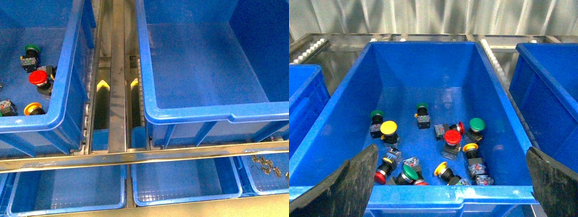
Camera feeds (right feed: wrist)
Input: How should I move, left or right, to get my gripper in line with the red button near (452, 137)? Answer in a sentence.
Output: The red button near (452, 137) lies to the gripper's right.
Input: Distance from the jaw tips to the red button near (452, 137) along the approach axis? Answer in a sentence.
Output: Looking down the gripper's axis, the fingertips are behind the red button near (452, 137) by 0.253 metres.
